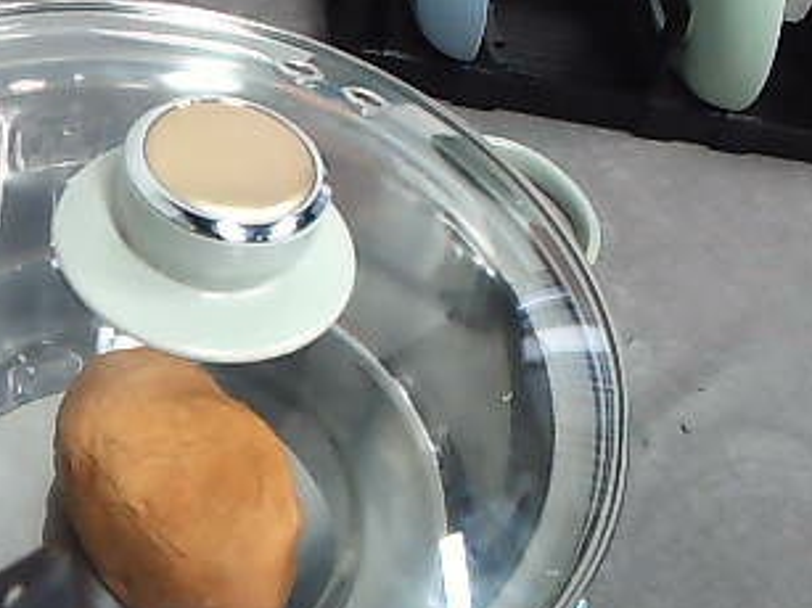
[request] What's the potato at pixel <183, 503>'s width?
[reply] Best guess: 2.3 in.
